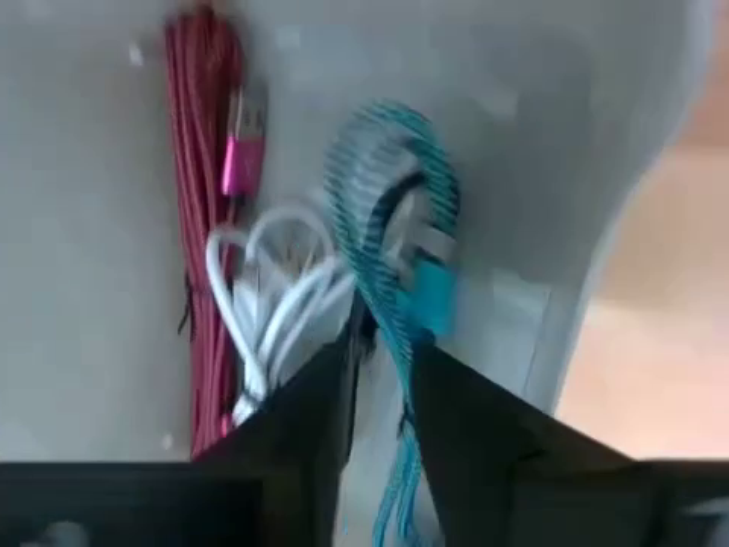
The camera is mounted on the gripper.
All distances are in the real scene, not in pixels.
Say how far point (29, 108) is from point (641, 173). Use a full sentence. The actual distance between point (29, 108) and point (641, 173) is close to 15.0 centimeters.
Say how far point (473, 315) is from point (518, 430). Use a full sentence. The actual distance between point (473, 315) and point (518, 430) is close to 7.9 centimeters.
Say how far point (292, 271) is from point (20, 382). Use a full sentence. The actual distance between point (292, 271) and point (20, 382) is close to 8.1 centimeters.
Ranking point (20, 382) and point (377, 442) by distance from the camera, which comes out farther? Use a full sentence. From the camera's viewpoint, the farther of point (20, 382) and point (377, 442) is point (377, 442).
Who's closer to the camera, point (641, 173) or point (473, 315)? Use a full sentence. In this photo, of point (641, 173) and point (473, 315), the one closer to the camera is point (641, 173).
